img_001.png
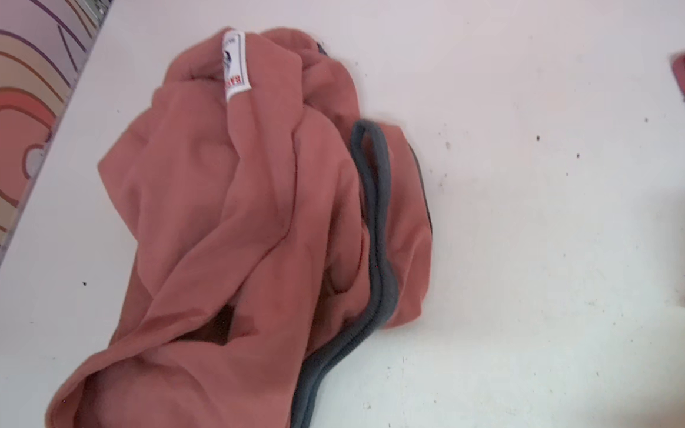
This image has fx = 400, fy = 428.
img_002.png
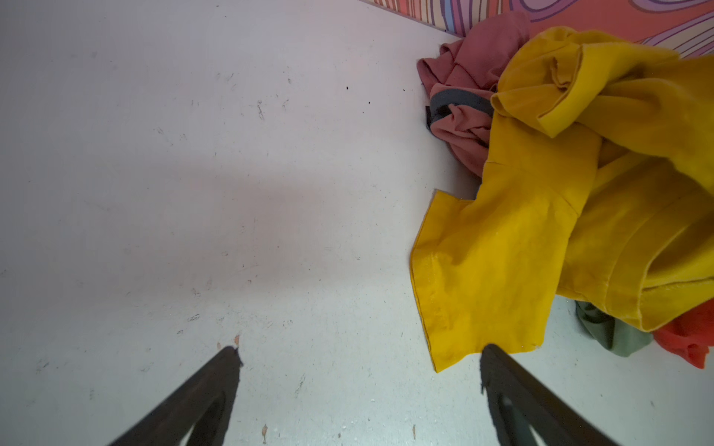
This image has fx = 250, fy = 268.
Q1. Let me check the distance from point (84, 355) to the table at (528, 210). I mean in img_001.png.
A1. The distance from point (84, 355) to the table at (528, 210) is 324 mm.

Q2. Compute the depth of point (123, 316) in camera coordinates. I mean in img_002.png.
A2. The camera's distance to point (123, 316) comes out to 172 mm.

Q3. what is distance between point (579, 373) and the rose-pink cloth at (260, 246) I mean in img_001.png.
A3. From point (579, 373) to the rose-pink cloth at (260, 246) it is 204 mm.

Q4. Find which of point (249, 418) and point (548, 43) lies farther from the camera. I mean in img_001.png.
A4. In terms of distance to the camera, between point (249, 418) and point (548, 43) the larger belongs to point (548, 43).

